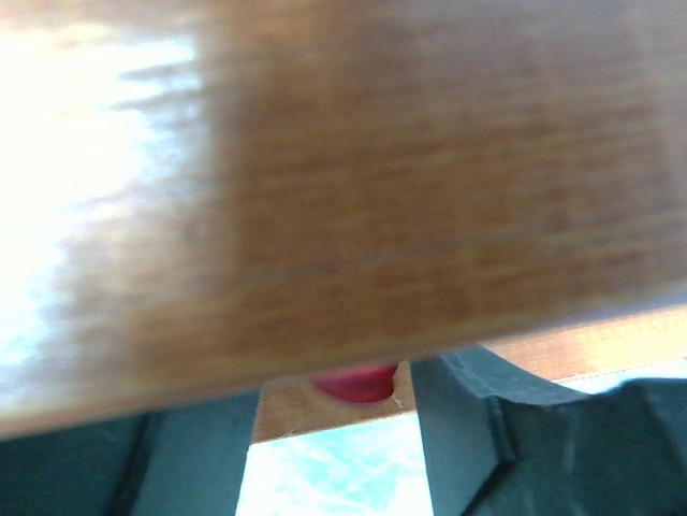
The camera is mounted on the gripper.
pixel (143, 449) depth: 6.2 centimeters
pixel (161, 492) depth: 7.2 centimeters
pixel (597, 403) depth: 3.9 centimeters
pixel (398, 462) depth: 30.0 centimeters
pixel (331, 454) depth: 29.8 centimeters
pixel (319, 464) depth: 29.7 centimeters
